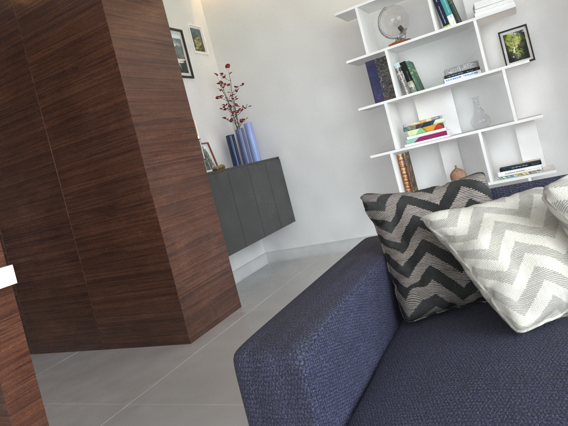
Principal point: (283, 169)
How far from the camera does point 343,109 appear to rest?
13.0ft

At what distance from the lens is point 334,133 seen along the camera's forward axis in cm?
403

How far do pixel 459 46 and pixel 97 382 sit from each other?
3.14m

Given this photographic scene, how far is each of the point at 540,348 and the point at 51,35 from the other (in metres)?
2.93

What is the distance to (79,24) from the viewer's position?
281 centimetres

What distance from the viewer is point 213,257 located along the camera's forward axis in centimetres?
309

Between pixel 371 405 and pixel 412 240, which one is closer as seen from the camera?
pixel 371 405

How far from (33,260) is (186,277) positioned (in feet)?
3.87

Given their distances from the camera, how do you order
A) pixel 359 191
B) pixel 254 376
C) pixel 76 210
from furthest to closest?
1. pixel 359 191
2. pixel 76 210
3. pixel 254 376

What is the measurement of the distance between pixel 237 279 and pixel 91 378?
155cm

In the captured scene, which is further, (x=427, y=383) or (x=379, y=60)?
(x=379, y=60)

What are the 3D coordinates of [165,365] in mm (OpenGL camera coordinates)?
(-608, -1005, -2504)

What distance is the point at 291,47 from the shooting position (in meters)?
4.10

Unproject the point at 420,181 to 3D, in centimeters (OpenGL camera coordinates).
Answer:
(105, -10, -377)

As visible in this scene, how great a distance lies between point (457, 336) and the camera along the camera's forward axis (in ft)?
4.08

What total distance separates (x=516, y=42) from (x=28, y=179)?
3.38 meters

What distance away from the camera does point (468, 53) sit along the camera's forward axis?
3.51 metres

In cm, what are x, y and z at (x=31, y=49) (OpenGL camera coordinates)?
(-155, 74, -301)

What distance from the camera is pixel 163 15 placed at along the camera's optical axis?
318 cm

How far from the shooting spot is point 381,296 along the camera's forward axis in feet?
4.61

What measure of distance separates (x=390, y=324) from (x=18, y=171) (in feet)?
9.03

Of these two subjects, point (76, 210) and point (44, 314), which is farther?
point (44, 314)

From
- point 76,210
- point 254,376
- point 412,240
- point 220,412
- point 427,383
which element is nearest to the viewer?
point 254,376
